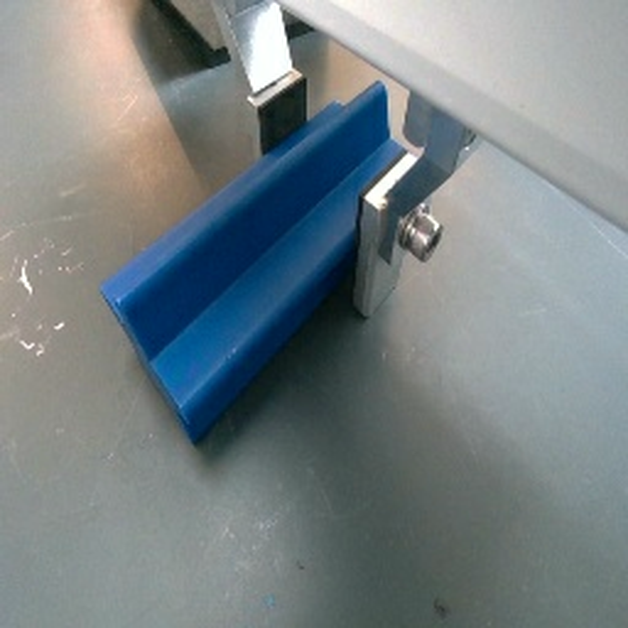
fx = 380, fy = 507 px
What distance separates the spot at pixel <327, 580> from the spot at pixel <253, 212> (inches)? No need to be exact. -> Roughly 3 inches.
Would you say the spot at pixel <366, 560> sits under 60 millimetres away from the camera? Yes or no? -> No.
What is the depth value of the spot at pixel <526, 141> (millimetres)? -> It's roughly 62 millimetres from the lens.
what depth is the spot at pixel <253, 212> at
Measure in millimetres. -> Approximately 132 millimetres.
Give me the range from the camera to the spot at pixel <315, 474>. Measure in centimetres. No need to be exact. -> The depth is 11 centimetres.
